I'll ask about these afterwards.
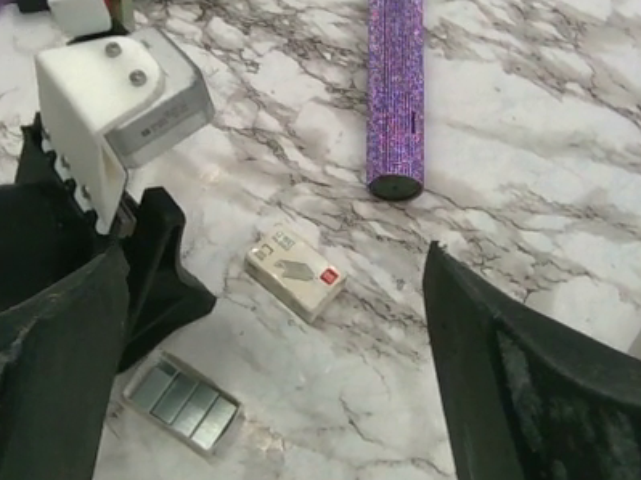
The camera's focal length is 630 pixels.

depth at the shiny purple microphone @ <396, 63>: 16.7 in
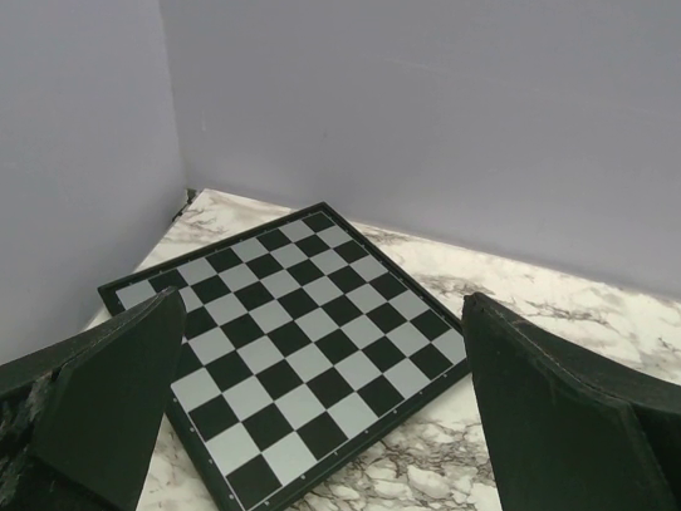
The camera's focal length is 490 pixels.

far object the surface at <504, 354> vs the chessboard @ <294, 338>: The chessboard @ <294, 338>
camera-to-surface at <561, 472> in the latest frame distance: 3.4 in
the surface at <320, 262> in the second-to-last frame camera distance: 14.8 in
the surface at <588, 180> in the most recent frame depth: 23.3 in
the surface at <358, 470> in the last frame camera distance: 17.7 in
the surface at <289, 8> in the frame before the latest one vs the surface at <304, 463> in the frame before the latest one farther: The surface at <289, 8> in the frame before the latest one
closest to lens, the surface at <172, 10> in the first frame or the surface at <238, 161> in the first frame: The surface at <238, 161> in the first frame
